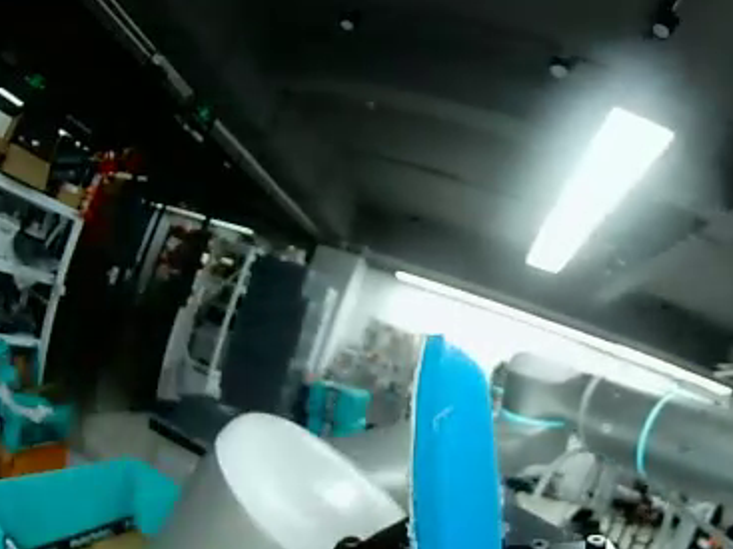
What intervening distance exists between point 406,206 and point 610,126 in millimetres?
4358

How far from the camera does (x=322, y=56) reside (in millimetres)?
3251

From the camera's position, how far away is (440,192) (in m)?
4.906

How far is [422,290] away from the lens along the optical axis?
630.1 centimetres

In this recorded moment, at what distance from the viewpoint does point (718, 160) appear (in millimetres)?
2104

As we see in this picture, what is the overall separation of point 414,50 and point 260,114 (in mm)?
1658

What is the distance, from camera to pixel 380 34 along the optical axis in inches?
110.09

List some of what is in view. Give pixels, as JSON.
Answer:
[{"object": "blue insole", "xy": [456, 500]}]

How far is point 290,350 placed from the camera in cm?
184.4

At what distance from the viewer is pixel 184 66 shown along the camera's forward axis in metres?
3.063

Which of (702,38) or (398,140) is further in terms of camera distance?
(398,140)

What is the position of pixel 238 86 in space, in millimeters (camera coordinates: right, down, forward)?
(-1197, -1654, 3339)

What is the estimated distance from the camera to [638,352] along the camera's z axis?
5.008 meters

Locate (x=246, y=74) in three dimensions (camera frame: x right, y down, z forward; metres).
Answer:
(-1.141, -1.764, 3.332)

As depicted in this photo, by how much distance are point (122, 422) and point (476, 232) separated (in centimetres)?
484.7

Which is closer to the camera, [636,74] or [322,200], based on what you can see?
[636,74]

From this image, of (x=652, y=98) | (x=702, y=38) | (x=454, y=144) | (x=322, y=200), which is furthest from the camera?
(x=322, y=200)

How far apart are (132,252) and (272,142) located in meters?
1.914
